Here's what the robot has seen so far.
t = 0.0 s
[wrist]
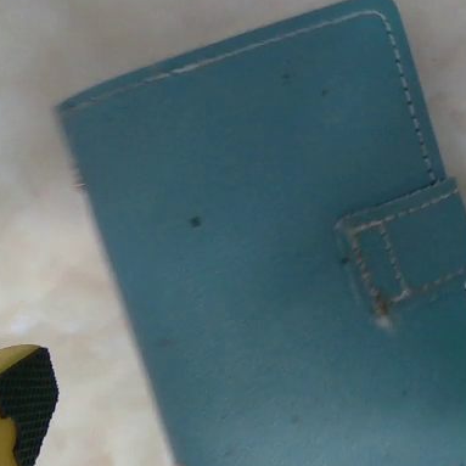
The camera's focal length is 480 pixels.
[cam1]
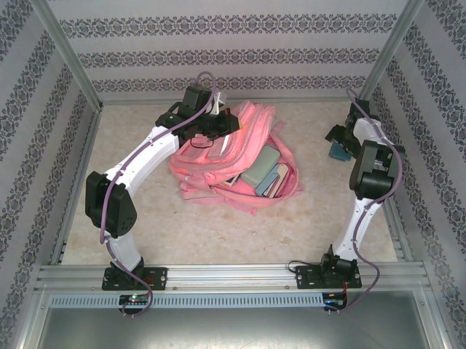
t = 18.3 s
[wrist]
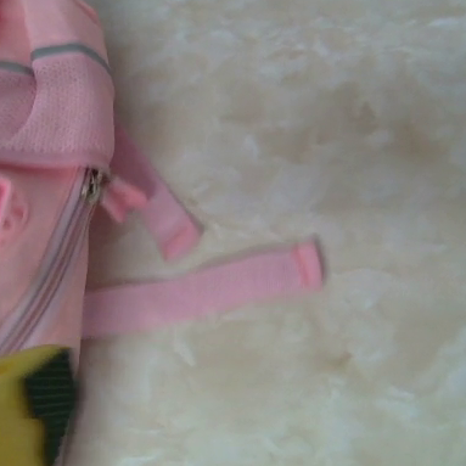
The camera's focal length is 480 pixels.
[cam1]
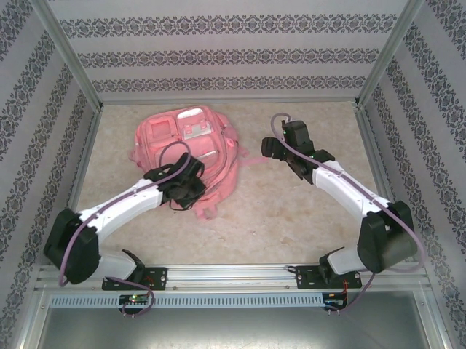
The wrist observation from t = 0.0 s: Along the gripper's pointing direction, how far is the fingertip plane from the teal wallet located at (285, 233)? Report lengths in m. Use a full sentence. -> Moving straight along its axis, the tool tip reaches the level of the teal wallet located at (285, 233) after 0.018 metres.
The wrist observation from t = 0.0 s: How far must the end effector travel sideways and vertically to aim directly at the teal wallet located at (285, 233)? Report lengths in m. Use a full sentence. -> The alignment correction needed for the teal wallet located at (285, 233) in the gripper's own frame is 0.000 metres to the left and 0.020 metres up.
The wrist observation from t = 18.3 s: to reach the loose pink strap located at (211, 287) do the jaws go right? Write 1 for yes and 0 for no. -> 0
